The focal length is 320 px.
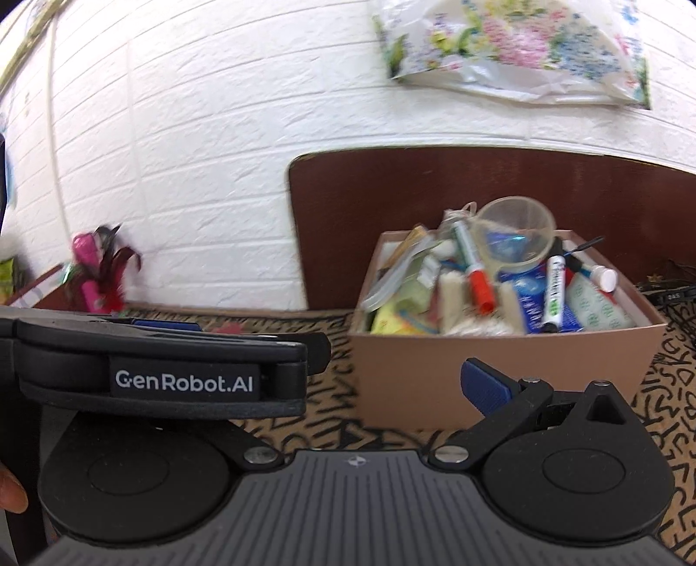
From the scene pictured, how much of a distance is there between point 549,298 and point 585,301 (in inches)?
2.18

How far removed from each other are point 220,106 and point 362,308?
41.7 cm

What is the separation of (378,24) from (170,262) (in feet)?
1.851

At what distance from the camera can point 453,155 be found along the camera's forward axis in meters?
0.423

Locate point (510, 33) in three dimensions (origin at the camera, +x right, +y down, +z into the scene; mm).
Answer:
(209, -338, 310)

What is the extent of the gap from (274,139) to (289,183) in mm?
77

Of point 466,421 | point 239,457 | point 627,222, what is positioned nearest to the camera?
point 239,457

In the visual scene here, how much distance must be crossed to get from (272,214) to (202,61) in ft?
1.015

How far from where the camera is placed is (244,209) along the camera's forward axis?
20.34 inches

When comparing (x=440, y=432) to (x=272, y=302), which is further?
(x=272, y=302)

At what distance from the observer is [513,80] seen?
362 millimetres

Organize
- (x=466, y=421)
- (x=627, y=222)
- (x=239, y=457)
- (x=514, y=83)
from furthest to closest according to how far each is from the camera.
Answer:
1. (x=627, y=222)
2. (x=514, y=83)
3. (x=466, y=421)
4. (x=239, y=457)

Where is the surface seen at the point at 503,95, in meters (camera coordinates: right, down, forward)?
(0.210, -0.266, 0.376)

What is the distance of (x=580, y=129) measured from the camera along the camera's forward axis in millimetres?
389

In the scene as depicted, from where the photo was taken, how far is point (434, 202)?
45.6 cm

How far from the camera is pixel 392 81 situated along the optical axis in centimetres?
40.8

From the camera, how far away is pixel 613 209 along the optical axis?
401 mm

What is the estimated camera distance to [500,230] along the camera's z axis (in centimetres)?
33.5

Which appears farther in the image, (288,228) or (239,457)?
(288,228)

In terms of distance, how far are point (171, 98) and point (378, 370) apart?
0.561m

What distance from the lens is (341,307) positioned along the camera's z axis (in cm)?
54.7

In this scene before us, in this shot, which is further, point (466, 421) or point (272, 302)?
point (272, 302)

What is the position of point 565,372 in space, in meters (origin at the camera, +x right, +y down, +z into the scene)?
(0.180, 0.079, 0.232)
